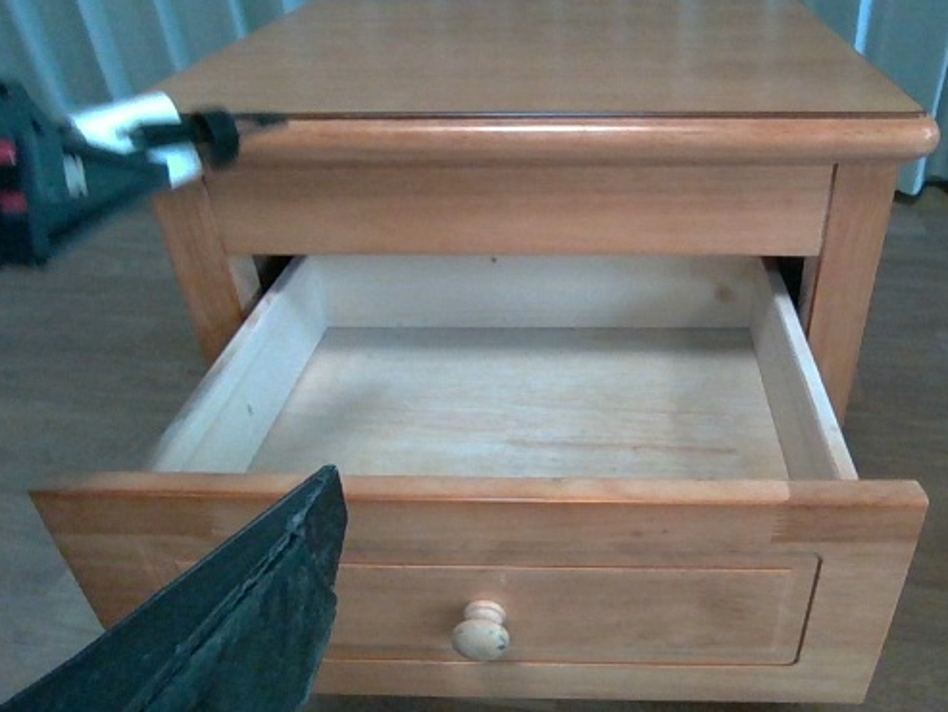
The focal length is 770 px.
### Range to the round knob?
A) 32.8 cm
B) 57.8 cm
A

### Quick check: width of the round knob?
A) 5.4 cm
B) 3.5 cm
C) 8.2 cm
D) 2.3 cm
D

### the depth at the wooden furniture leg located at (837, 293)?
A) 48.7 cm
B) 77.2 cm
A

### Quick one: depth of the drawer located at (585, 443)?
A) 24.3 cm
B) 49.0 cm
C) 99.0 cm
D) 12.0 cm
B

